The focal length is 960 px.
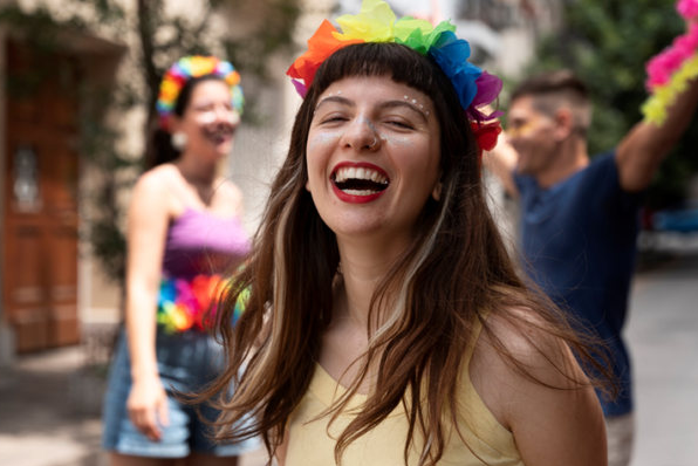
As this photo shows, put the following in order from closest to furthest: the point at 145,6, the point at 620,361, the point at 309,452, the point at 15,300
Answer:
the point at 309,452 → the point at 620,361 → the point at 145,6 → the point at 15,300

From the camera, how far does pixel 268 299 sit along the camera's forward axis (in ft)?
6.83

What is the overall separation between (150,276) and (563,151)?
1.61 metres

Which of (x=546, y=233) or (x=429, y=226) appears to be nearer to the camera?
(x=429, y=226)

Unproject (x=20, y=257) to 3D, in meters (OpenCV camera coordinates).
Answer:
(-3.14, 0.23, 9.08)

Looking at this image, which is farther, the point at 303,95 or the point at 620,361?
the point at 620,361

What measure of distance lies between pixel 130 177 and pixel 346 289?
5.34 m

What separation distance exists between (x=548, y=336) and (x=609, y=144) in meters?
17.9

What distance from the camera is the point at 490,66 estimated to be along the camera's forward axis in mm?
22903

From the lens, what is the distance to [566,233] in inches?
125

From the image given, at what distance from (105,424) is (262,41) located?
466cm

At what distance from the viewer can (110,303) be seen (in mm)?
9993

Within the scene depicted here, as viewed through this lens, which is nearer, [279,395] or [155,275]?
[279,395]

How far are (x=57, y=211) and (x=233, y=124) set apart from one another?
22.3ft

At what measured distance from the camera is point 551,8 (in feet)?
97.1

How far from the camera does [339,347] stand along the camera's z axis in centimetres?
193

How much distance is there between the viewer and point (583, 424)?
5.36 feet

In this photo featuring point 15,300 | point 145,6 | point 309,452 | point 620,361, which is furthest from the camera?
point 15,300

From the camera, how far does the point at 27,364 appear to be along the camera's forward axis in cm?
867

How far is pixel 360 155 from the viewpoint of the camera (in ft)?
5.71

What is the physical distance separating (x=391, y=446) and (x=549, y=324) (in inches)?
13.7

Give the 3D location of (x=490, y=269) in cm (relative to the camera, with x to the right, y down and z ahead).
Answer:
(26, 7, 181)

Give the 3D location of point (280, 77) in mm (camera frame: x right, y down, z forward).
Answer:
(-886, -2004, 12421)
